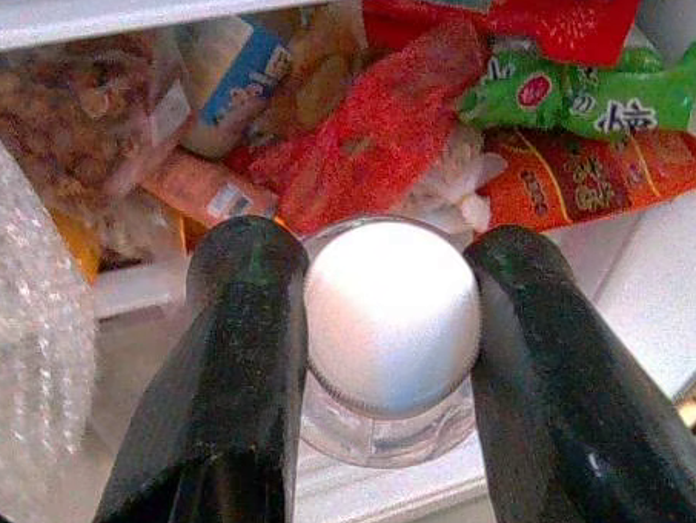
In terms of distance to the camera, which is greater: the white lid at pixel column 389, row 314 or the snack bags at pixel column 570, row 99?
The snack bags.
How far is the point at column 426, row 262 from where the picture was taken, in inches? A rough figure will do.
Roughly 4 in from the viewpoint.
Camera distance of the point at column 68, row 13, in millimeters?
It's about 239 mm away.
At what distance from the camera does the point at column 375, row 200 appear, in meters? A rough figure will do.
Roughly 0.39 m.
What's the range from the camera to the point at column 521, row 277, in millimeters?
81 mm, roughly.
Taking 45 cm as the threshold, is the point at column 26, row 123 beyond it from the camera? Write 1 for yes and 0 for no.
0
